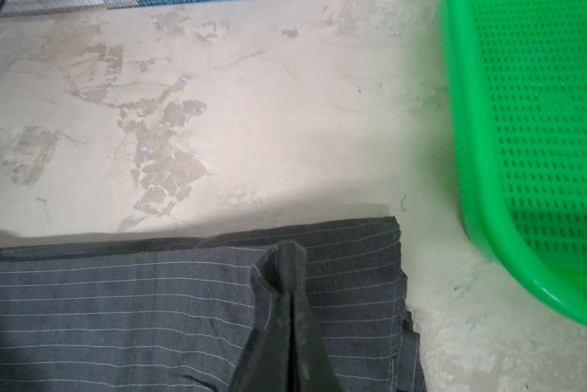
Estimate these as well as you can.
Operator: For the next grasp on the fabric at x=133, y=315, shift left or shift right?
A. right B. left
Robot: B. left
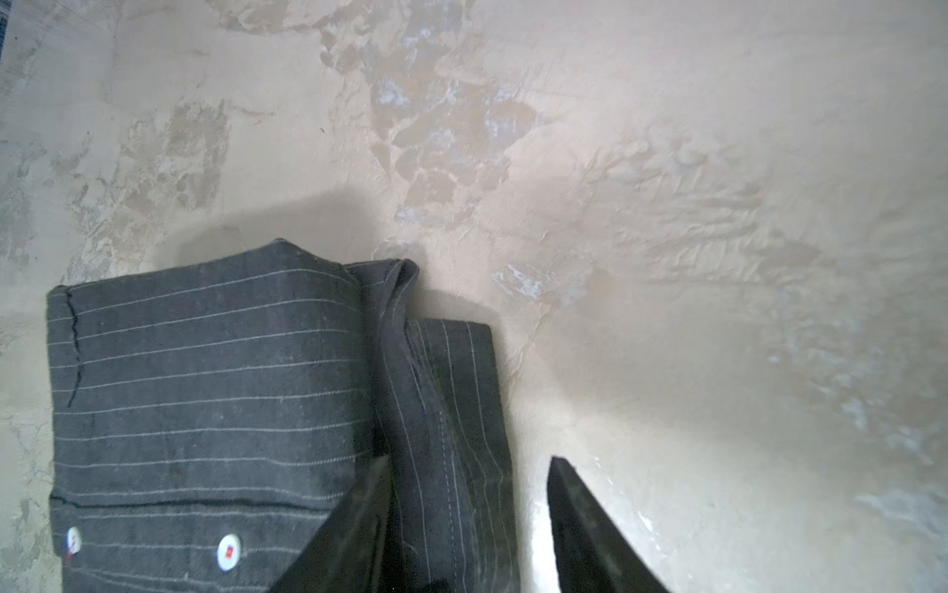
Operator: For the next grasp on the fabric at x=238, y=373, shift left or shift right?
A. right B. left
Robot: B. left
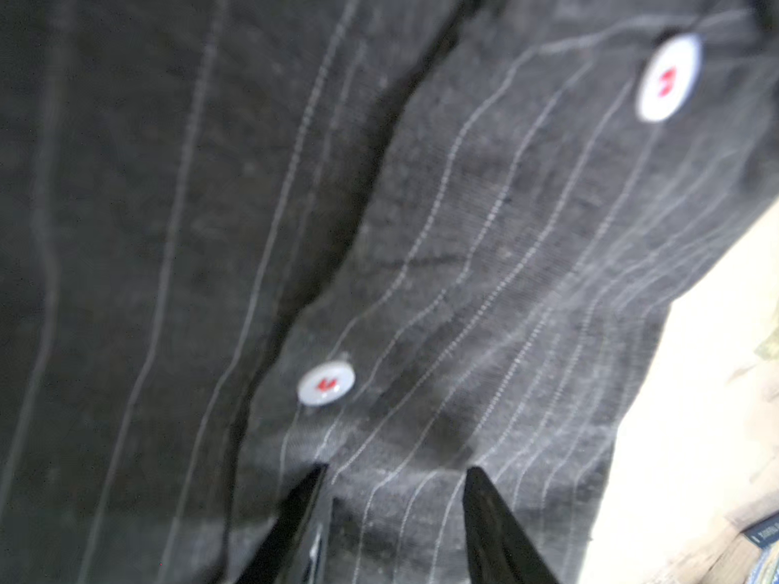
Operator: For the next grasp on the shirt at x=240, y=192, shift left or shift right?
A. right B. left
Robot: B. left
